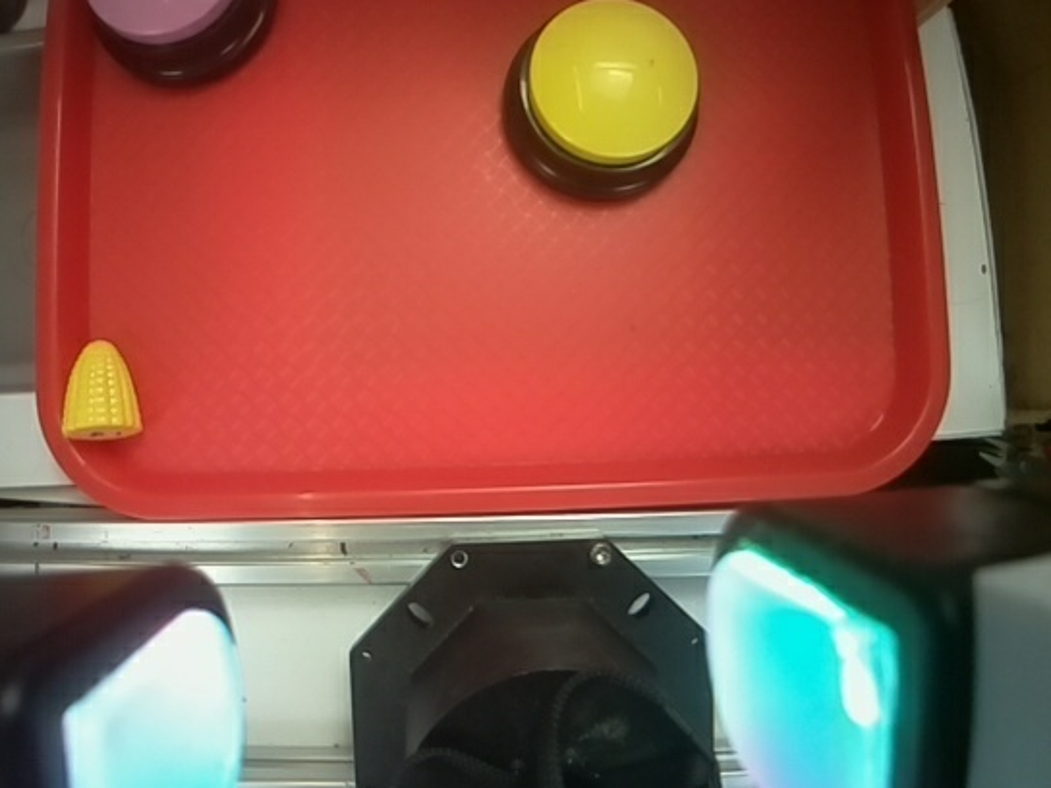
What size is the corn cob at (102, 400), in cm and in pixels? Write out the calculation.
Physical size ≈ 4.9 cm
Edge pixels: (102, 340), (102, 441)
Apparent size = 441 − 340 = 101 px
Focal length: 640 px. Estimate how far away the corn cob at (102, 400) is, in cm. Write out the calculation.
Distance = focal length × physical size ÷ apparent size = 640 × 4.9 ÷ 101 = 31.0 cm
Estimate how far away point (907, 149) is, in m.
0.320
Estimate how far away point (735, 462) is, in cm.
31.6
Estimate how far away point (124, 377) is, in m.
0.307
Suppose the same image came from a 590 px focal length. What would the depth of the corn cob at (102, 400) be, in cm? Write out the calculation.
Distance = focal length × physical size ÷ apparent size = 590 × 4.9 ÷ 101 = 28.6 cm
